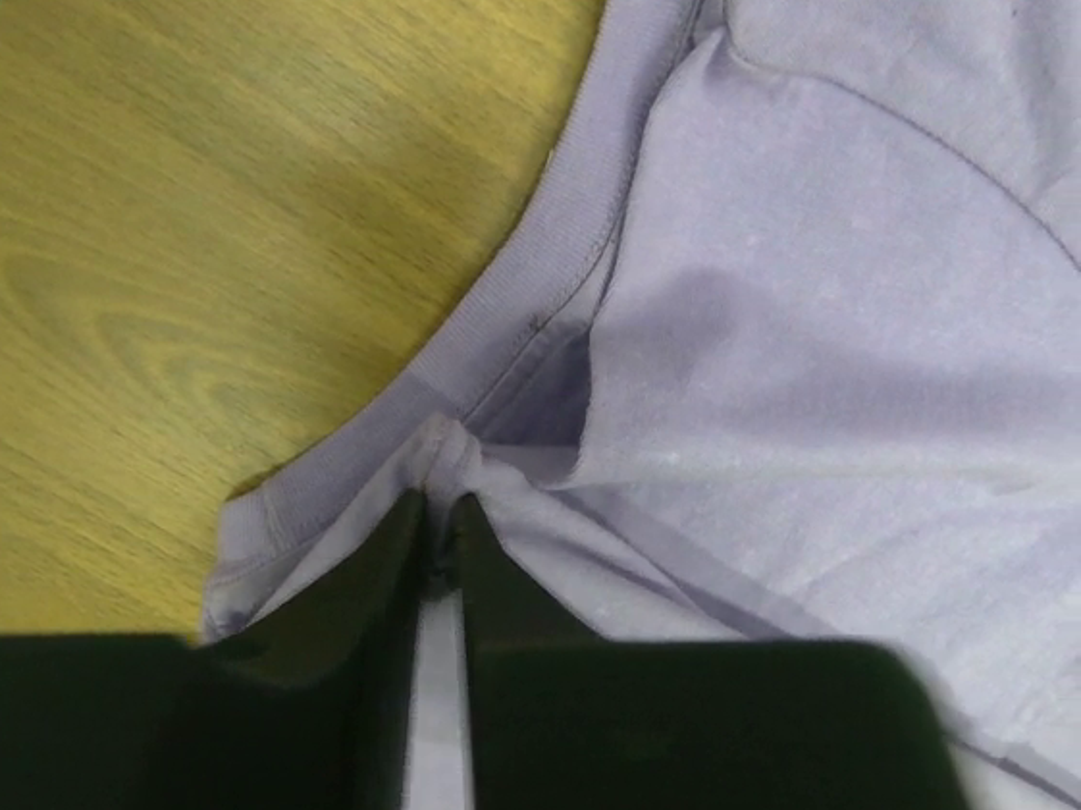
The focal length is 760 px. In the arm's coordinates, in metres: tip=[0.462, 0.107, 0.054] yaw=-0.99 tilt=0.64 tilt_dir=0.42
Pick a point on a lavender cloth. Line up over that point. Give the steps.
Lavender cloth: pixel (754, 392)
Spot straight below the gripper: (432, 483)
Gap right in the picture ≈ 0.069 m
Gap up in the picture ≈ 0.019 m
Picture right, in the arm's axes = (cos(yaw), sin(yaw)) = (cos(-0.99), sin(-0.99)) = (0.549, -0.836)
Picture up, in the arm's axes = (-sin(yaw), cos(yaw)) = (0.836, 0.549)
Move = gap right · picture right + gap up · picture up = 0.069 · (0.549, -0.836) + 0.019 · (0.836, 0.549) = (0.054, -0.047) m
Goal = tip + move = (0.462, 0.107) + (0.054, -0.047) = (0.516, 0.060) m
Length of the move = √(0.054² + (-0.047)²) = 0.072 m
Lined up before moving (within 0.02 m)? 0.072 ≥ 0.02, so no
